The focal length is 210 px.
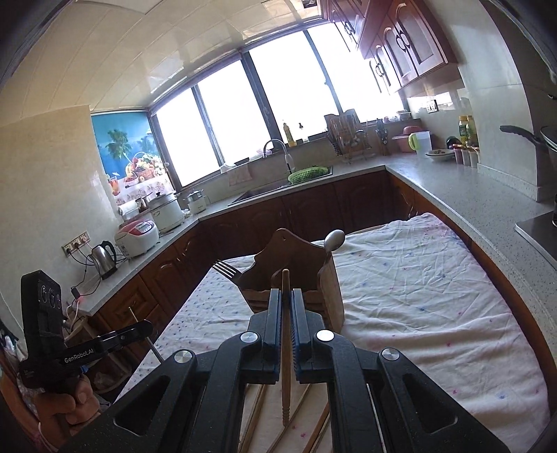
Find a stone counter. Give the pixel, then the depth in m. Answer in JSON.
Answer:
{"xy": [453, 195], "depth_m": 0.491}

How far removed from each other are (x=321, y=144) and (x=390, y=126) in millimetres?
612

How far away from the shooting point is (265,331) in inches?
3.21

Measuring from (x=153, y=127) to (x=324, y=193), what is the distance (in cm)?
224.1

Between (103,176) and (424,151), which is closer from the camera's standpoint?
(424,151)

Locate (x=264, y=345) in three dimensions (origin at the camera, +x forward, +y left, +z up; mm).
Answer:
(75, 7, -41)

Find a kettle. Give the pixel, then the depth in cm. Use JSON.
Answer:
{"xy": [103, 260], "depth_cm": 105.3}

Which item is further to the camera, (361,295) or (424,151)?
(424,151)

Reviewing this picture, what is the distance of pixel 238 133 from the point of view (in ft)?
6.484

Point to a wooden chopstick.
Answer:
(285, 279)

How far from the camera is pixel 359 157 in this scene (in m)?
1.504

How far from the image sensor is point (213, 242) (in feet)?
5.511

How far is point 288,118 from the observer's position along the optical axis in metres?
1.797

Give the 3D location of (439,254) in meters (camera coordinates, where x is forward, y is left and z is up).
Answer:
(0.390, -0.355, -0.034)

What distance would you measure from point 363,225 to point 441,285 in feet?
3.540

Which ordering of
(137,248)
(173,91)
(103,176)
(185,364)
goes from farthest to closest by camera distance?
(173,91)
(103,176)
(137,248)
(185,364)

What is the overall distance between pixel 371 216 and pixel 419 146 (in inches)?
22.01

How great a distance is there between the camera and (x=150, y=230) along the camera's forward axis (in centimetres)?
122.4

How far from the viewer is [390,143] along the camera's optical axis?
1.395 metres

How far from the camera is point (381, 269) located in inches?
17.19
